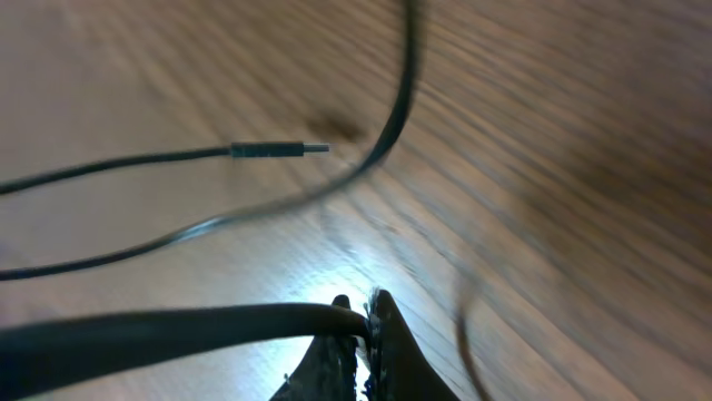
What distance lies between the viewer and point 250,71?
0.215m

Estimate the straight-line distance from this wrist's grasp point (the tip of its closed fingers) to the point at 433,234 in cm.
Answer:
8.8

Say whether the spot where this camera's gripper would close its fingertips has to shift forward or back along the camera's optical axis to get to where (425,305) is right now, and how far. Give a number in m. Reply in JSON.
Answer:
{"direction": "forward", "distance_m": 0.078}

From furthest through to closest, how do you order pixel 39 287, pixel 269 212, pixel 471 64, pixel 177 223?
pixel 39 287 → pixel 177 223 → pixel 269 212 → pixel 471 64

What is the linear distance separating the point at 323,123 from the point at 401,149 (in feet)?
0.152

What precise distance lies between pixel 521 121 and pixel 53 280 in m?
0.350

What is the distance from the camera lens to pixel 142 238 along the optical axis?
247 millimetres

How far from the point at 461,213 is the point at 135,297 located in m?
0.225

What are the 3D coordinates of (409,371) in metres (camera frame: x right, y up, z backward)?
(0.009, -0.028, -0.058)

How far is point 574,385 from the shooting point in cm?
14.9

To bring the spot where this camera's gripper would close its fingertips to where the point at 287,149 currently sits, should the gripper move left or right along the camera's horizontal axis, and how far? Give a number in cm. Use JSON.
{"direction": "left", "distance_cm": 3.7}

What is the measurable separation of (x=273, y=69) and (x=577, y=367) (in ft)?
0.690

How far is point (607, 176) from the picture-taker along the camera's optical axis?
14.6 centimetres

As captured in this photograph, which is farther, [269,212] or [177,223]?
[177,223]

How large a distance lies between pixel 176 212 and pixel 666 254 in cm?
25.7

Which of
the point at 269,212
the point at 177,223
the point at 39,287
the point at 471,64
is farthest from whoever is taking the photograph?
the point at 39,287

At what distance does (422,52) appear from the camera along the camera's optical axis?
177 millimetres

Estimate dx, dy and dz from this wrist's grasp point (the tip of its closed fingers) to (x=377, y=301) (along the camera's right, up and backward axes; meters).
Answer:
(0.013, -0.017, -0.088)

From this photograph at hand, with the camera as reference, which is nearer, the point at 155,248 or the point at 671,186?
the point at 671,186

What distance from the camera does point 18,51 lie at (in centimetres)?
31.0

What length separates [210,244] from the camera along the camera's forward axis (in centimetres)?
22.4

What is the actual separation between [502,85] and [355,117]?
0.072m

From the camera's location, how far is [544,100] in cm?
15.6

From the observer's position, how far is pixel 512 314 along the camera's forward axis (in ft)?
0.520

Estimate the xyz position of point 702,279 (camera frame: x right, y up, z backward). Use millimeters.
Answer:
(131, -30, -134)

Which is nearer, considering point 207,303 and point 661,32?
point 661,32

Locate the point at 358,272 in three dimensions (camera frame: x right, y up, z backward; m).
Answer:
(0.003, -0.038, -0.186)
